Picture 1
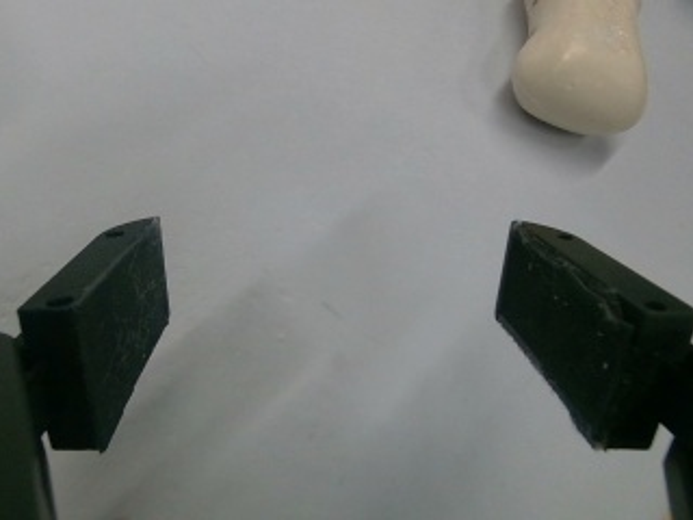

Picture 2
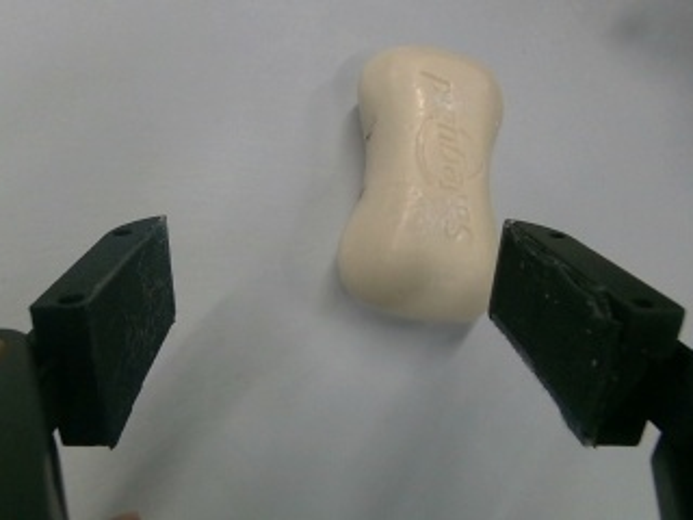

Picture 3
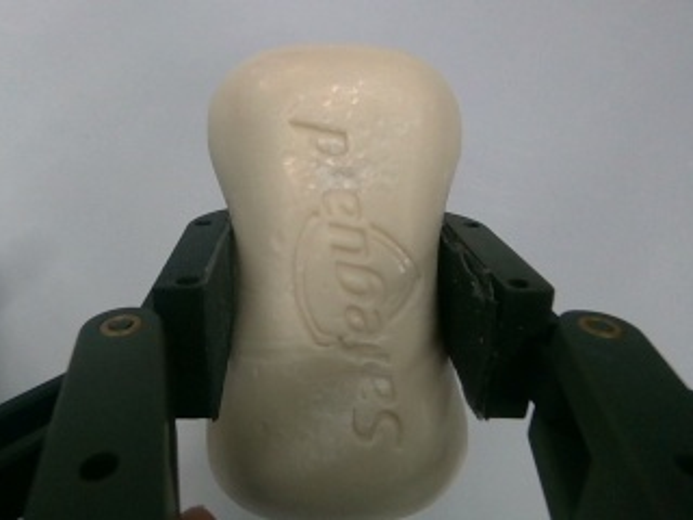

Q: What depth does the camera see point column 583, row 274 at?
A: 0.208 metres.
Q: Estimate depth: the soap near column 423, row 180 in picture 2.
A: 0.139 metres.
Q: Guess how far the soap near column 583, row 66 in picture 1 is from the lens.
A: 0.174 metres.
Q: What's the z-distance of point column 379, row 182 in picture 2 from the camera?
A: 0.141 metres.
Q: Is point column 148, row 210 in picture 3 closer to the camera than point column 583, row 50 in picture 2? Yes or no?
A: Yes.
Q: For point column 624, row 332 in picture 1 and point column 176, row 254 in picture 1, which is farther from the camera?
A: Point column 176, row 254 in picture 1.
